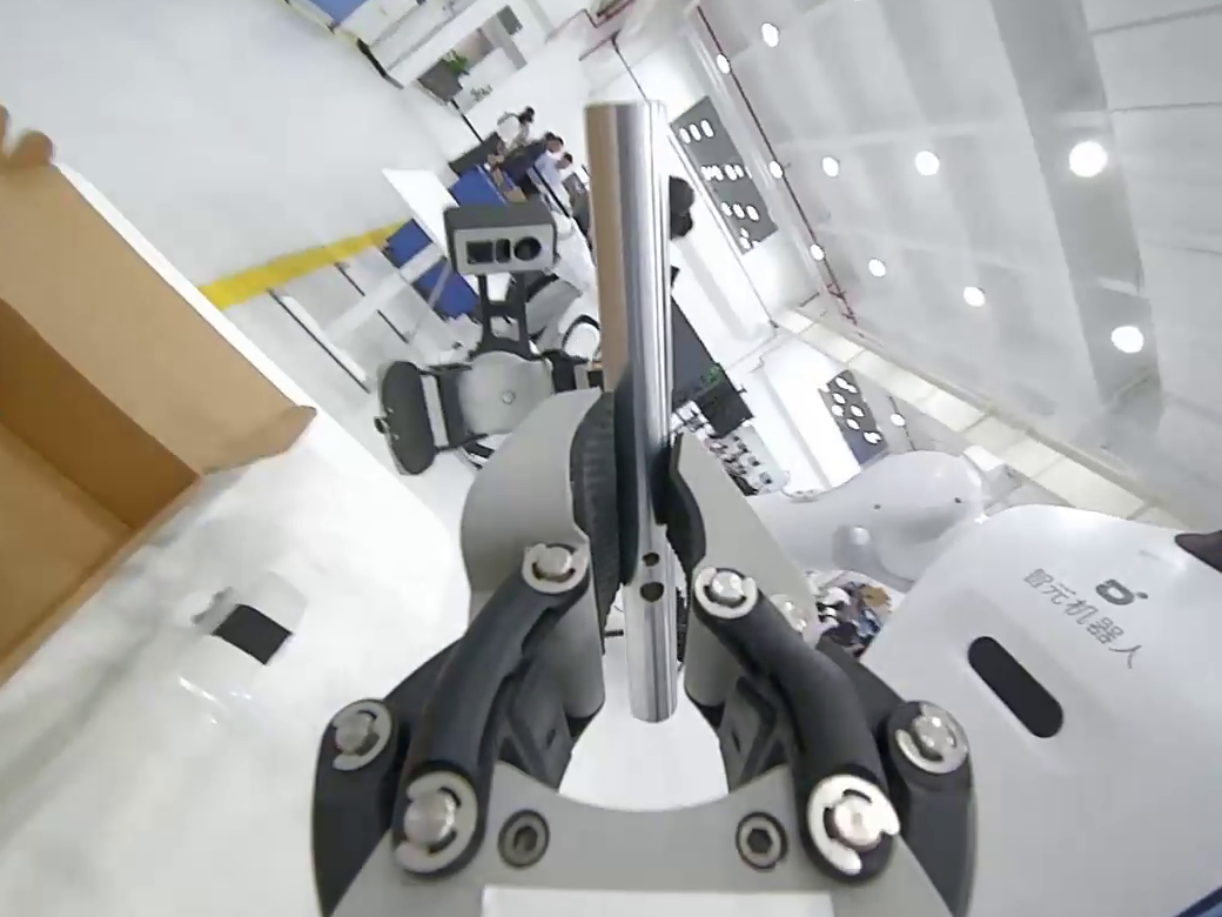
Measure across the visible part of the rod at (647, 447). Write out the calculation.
True size ~ 14.4 cm
Edges: (625, 103), (665, 718)
Size in the image = sqrt((665 - 625)**2 + (718 - 103)**2) = 616 px
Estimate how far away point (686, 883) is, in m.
0.055
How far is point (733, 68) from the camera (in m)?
6.119
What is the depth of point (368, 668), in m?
0.493
